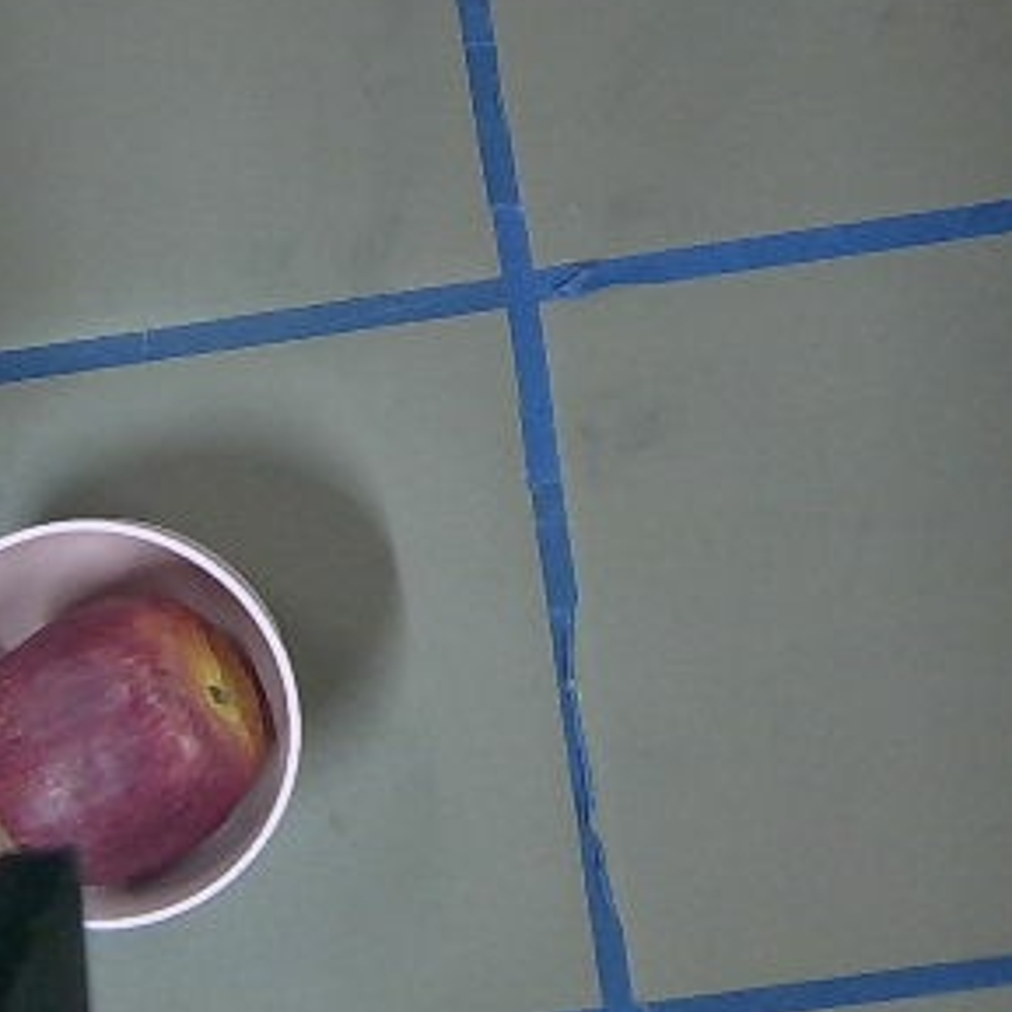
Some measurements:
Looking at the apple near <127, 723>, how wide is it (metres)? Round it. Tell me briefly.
The true width of the apple near <127, 723> is 0.08 metres.
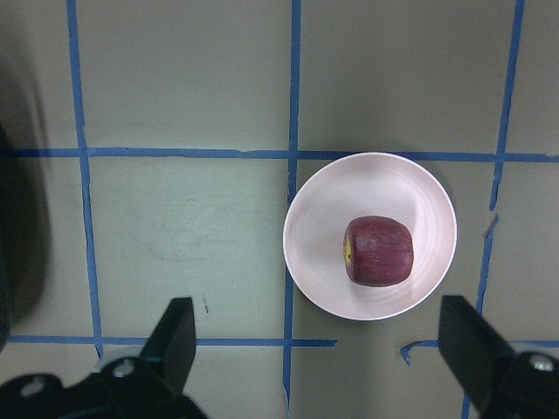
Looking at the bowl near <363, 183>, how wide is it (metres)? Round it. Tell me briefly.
The true width of the bowl near <363, 183> is 0.20 metres.
